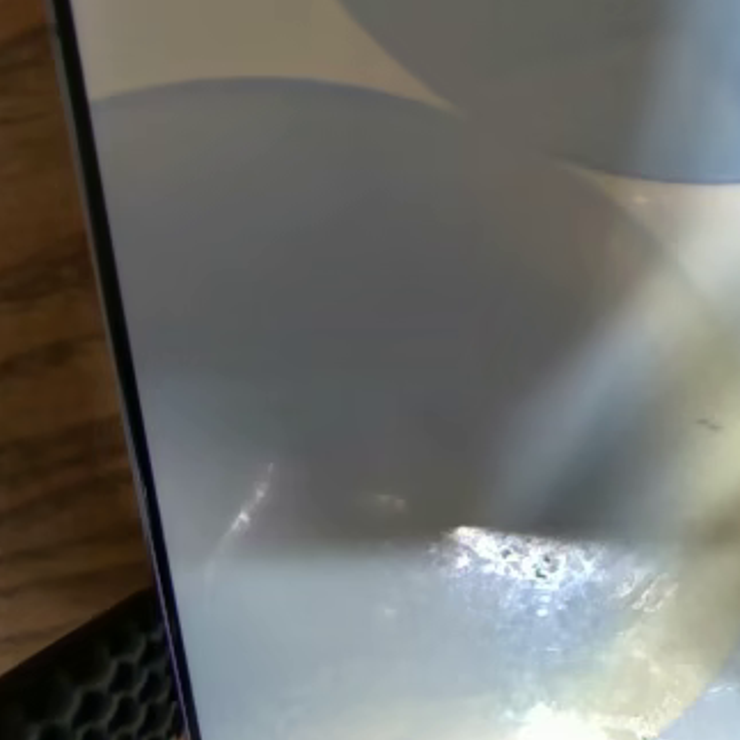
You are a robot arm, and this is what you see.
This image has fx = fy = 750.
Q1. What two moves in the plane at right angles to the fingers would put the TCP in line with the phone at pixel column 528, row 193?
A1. To point right at the phone, I need to shift 0.7 cm to the right and 5.7 cm up.

